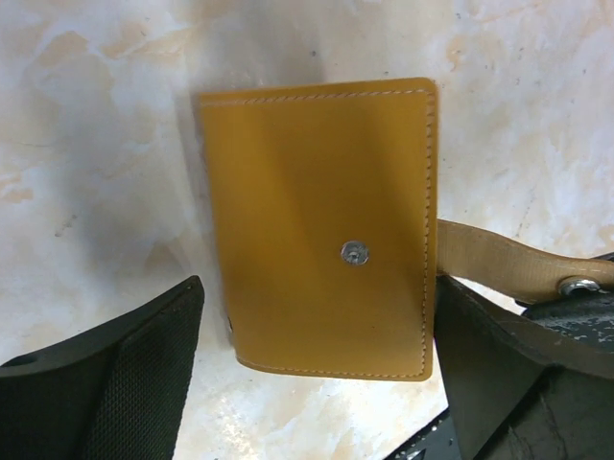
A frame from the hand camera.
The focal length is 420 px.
<question>Next: depth of the spot at <564, 102> minus depth of the spot at <476, 377>. Answer in millimeters.</question>
<answer>137</answer>
<question>Is the spot at <48, 243> more distant from the camera than 300 mm?</question>
<answer>nope</answer>
<question>how far away is the spot at <496, 203> from the camera in this shot
Answer in millimeters.</question>
<answer>234</answer>
<question>Please compute the straight-line distance between the spot at <496, 203> and the spot at <514, 121>. Answer in millimeters.</question>
<answer>46</answer>
<question>Who's closer to the camera, the spot at <514, 121> or the spot at <513, 247>?</question>
<answer>spot at <513, 247></answer>
<question>Could you estimate how far the spot at <180, 381> is from the camera in millimeters?</question>
<answer>124</answer>
